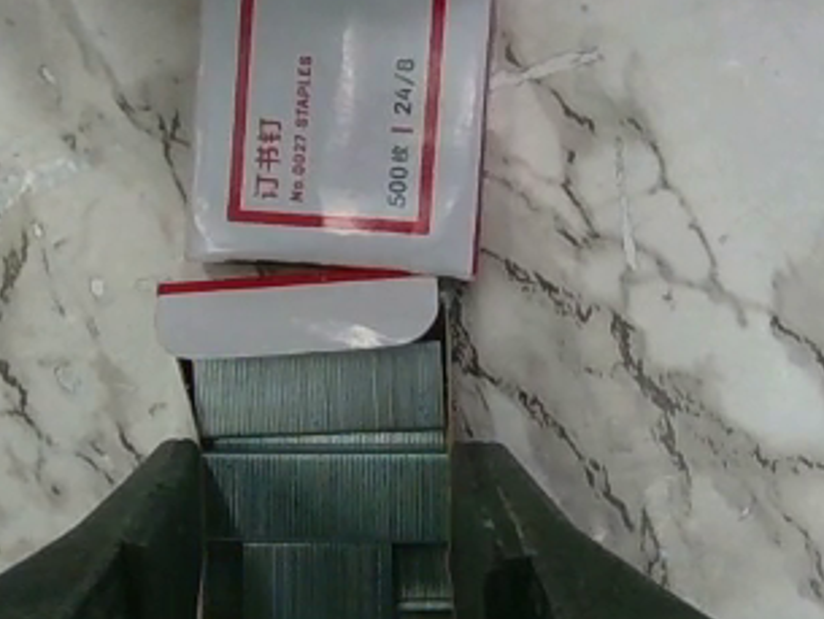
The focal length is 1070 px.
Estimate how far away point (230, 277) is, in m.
0.152
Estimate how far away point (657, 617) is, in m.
0.085
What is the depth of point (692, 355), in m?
0.149
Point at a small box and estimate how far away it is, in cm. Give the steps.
Position in the image: (341, 82)
Edge pixels: (203, 15), (486, 34)
Span in pixels = sqrt((486 - 203)**2 + (34 - 15)**2) = 284 px
Real span ~ 3.8 cm
Distance from the camera = focal length * real span / span in pixels = 1070 * 3.8 / 284 = 14.3 cm
